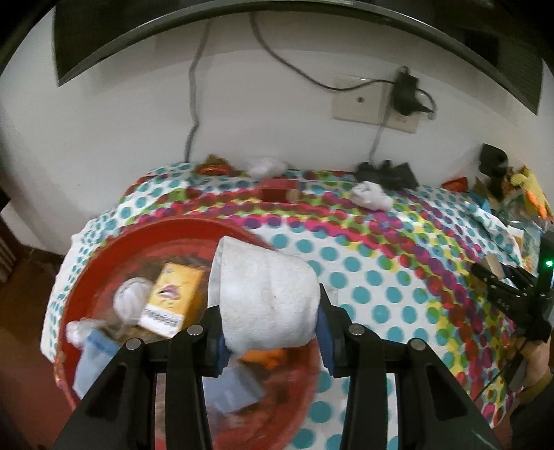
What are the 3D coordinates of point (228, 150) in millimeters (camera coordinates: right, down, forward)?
(-94, -167, 391)

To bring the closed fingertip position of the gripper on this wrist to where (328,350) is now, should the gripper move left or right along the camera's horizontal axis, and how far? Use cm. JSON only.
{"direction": "right", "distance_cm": 2.1}

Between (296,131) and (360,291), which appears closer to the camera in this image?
(360,291)

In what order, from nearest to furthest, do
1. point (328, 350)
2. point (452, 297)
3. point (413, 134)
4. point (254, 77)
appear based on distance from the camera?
point (328, 350), point (452, 297), point (254, 77), point (413, 134)

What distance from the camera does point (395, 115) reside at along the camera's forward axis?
0.295 m

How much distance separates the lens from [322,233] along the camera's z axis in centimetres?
30.3

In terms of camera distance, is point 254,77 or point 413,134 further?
point 413,134

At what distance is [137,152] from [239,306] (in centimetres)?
47.9

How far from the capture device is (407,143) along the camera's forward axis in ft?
1.107

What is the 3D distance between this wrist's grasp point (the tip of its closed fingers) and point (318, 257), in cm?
15.4

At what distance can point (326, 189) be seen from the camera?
0.369 meters

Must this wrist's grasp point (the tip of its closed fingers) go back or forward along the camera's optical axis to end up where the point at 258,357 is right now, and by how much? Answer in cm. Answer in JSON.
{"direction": "forward", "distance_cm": 3.9}

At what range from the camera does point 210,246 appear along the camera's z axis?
0.285 metres

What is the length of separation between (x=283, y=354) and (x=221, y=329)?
0.430 ft

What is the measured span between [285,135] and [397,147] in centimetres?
22.5

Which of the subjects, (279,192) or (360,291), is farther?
(279,192)

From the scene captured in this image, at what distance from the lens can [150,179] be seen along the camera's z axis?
14.43 inches

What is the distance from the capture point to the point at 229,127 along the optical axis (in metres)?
0.354

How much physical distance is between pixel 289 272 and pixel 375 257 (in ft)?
0.698

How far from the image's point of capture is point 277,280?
10.2 centimetres

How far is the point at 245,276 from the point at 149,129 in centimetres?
42.6

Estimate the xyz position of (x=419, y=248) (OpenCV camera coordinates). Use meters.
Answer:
(0.223, 0.021, 0.278)

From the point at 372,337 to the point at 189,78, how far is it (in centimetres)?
42.1

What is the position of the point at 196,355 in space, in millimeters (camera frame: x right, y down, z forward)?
(-29, 44, 65)

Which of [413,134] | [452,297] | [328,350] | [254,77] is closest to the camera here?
[328,350]

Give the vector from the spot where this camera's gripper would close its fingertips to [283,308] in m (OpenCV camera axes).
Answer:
(0.004, -0.001, -0.036)

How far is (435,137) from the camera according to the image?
31.2 cm
